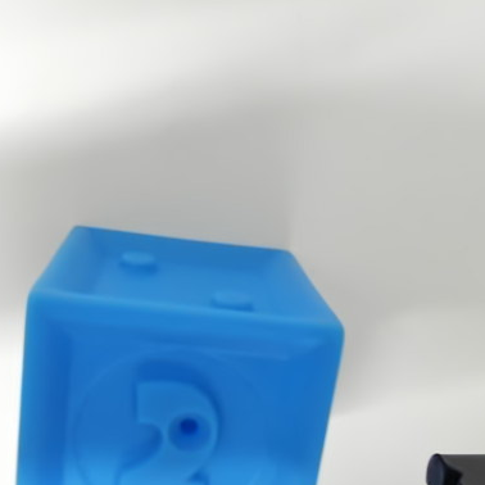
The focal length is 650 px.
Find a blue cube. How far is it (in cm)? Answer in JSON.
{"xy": [184, 357], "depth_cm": 11.2}
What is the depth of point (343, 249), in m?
0.16
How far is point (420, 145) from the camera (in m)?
0.15
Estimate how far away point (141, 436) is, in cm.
11.7
